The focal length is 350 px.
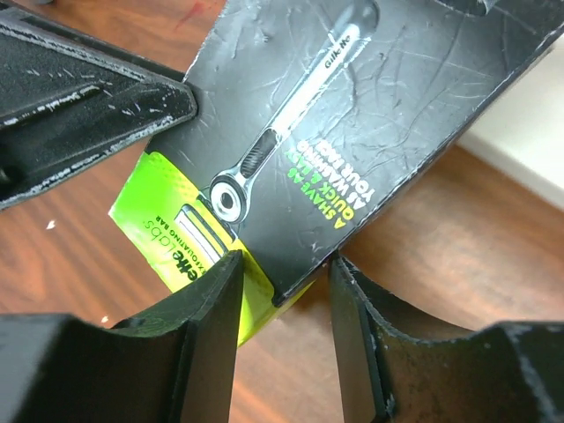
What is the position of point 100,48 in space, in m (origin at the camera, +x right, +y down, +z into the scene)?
(-0.072, -0.064, 0.131)

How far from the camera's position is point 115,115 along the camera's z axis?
0.129 metres

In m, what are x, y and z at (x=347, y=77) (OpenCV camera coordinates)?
(0.020, -0.047, 0.116)

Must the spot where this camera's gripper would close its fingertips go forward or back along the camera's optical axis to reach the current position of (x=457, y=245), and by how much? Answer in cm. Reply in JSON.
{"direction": "forward", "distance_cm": 2.9}

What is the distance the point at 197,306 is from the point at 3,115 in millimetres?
94

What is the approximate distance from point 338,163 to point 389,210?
0.264 ft

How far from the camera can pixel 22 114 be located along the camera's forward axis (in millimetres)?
115

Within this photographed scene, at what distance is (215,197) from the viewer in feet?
0.478

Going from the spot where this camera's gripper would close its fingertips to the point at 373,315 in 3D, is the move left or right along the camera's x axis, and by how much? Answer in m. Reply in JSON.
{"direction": "right", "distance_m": 0.021}

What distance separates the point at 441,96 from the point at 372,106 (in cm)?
2.1

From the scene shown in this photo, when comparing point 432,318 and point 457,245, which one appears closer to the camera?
point 432,318

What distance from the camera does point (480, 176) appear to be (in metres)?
0.178

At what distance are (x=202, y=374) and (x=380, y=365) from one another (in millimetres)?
44

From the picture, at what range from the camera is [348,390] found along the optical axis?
11.6 cm

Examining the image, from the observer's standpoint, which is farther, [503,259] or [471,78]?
[503,259]

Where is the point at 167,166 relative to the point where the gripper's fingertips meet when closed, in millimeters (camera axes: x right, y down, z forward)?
(-53, -41, 5)

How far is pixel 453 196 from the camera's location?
181 millimetres

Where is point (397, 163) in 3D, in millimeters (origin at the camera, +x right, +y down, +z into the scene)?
(35, -17, 112)

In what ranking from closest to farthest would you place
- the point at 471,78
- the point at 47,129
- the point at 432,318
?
1. the point at 432,318
2. the point at 471,78
3. the point at 47,129

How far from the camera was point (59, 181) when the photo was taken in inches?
4.98

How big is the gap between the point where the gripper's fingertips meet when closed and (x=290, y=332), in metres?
0.071

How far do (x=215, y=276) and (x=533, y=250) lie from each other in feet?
0.507

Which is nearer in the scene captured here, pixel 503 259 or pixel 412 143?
pixel 412 143

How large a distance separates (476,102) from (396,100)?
0.91 inches

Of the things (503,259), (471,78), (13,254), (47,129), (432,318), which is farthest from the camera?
(13,254)

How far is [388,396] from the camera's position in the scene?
0.231ft

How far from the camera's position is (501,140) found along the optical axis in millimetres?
154
